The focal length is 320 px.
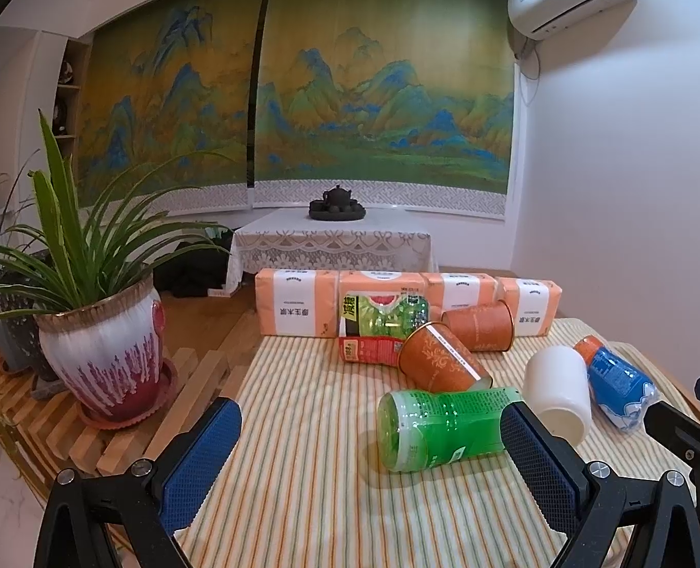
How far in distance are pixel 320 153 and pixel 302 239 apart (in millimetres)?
778

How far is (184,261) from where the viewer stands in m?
1.313

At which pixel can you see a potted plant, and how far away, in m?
(102, 336), 0.214 m

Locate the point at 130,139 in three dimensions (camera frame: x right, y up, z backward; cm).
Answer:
(-145.2, 97.3, -153.1)

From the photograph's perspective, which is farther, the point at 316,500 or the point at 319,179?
the point at 319,179

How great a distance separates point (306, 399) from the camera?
0.998 ft

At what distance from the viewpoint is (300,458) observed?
0.233 metres

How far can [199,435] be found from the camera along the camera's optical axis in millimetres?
79

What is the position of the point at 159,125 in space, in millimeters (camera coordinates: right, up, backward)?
(-1189, 1001, -1512)

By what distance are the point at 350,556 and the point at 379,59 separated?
1905 mm

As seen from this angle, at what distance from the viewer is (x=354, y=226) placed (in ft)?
3.726

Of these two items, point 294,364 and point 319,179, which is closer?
point 294,364

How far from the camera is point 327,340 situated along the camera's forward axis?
1.379 ft

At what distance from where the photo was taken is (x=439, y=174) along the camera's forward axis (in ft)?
5.357

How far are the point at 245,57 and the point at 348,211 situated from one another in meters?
1.184

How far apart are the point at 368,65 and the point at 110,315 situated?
1744 millimetres

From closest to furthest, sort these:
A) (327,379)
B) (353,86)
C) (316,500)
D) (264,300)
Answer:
(316,500) → (327,379) → (264,300) → (353,86)

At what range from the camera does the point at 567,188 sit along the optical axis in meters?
1.177
